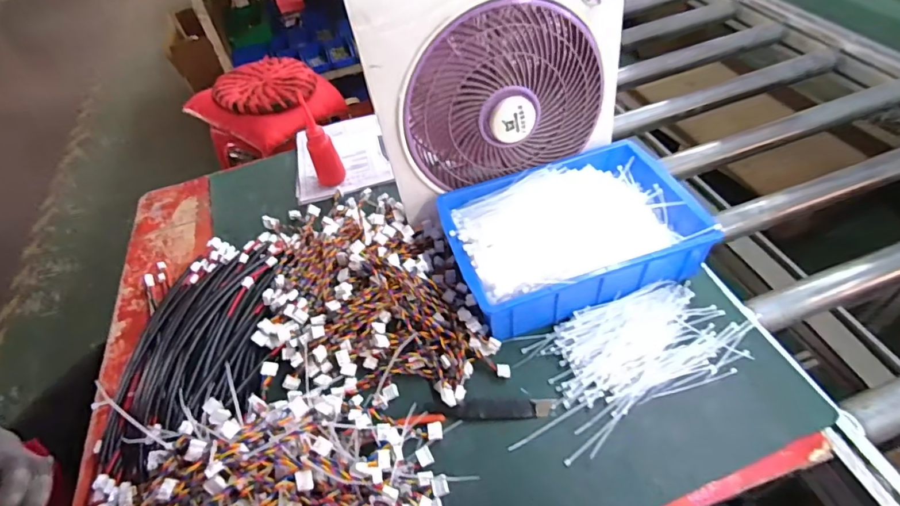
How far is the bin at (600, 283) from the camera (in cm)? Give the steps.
Edge pixels: (462, 278), (696, 198)
Actual size: about 32.5 cm
Apparent size = sqrt((696 - 462)^2 + (278 - 198)^2) = 247 px
Focal length: about 460 px
Distance = focal length * actual size / apparent size = 460 * 32.5 / 247 = 60.5 cm
